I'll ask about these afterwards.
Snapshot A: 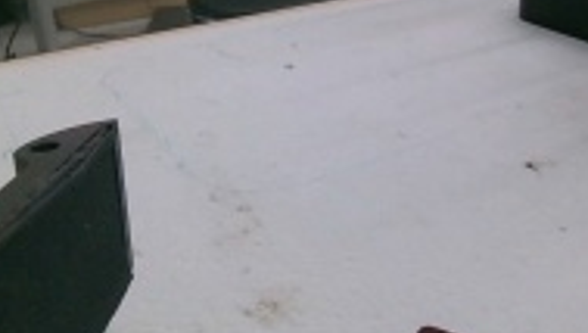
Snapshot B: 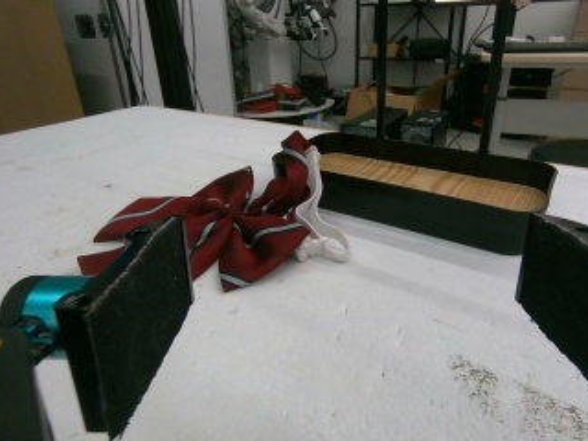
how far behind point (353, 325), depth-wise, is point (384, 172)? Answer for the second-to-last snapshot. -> 0.073 metres
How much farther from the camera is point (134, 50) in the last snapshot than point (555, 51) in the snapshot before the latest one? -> 1.134 metres
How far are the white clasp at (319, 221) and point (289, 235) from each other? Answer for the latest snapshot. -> 0.033 metres
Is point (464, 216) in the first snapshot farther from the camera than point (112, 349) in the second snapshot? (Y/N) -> Y
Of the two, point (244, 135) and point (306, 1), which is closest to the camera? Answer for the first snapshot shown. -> point (244, 135)
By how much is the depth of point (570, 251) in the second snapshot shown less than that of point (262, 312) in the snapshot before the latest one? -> 0.122 metres
